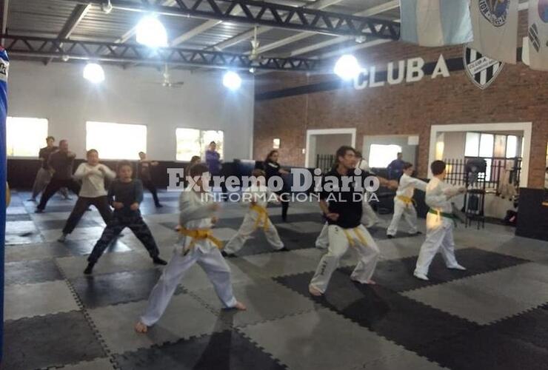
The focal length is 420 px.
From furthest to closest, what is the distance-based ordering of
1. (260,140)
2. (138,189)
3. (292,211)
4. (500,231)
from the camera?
1. (260,140)
2. (292,211)
3. (500,231)
4. (138,189)

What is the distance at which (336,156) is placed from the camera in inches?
165

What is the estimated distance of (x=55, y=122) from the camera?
12391mm

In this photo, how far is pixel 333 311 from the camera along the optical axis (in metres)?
3.82

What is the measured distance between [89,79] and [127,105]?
1.67m

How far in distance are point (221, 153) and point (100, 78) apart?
5535mm

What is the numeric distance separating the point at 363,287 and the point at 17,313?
10.7ft

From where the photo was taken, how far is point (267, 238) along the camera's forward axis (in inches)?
234

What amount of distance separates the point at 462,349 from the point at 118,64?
12689 mm

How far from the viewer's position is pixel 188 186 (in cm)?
337

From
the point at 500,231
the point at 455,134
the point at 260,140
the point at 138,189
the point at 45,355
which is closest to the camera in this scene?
the point at 45,355

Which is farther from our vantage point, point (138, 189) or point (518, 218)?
point (518, 218)

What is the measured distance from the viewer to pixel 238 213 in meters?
9.15

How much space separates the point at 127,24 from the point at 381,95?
247 inches

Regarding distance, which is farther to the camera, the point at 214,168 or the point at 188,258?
the point at 214,168

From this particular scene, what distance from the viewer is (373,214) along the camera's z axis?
7809 mm

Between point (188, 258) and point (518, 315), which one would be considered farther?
point (518, 315)

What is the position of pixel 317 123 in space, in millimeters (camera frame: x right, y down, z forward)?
(1334, -1904, 12992)

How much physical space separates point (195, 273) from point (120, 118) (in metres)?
9.79

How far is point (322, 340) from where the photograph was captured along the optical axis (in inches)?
127

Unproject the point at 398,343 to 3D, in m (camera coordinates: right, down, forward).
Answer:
(0.95, 1.21, 3.22)

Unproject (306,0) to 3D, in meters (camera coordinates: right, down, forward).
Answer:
(0.59, -3.39, 7.74)

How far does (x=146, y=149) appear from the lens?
45.2ft
